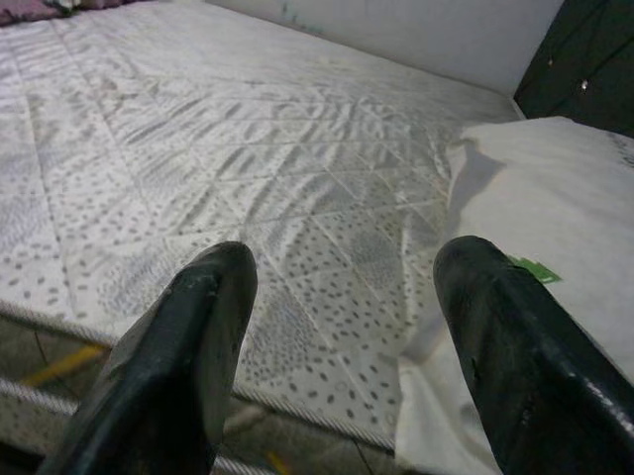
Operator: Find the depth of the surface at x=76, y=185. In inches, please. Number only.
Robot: 19.1
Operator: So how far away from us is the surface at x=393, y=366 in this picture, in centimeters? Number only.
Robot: 39.7
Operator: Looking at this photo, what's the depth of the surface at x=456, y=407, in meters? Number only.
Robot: 0.331
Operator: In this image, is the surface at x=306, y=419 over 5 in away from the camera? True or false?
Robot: True
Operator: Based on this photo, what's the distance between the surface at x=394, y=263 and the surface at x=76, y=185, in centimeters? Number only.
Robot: 40.5
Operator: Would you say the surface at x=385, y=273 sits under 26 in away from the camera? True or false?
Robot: True
